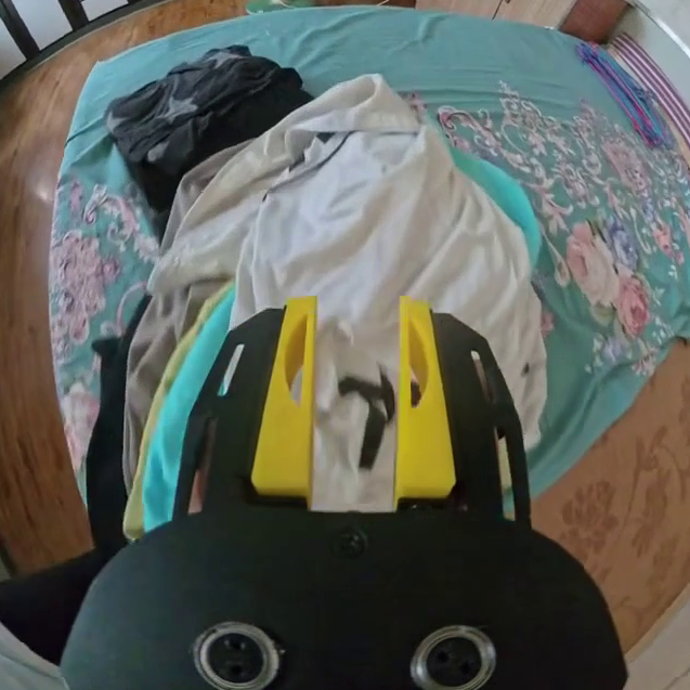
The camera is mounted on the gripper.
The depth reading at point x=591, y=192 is 49.3 cm.
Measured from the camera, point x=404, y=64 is 48.5 cm away.
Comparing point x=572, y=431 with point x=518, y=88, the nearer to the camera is point x=572, y=431.
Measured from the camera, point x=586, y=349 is 42.8 cm away.
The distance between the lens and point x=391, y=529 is 5.1 cm.
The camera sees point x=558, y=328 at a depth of 42.7 cm.
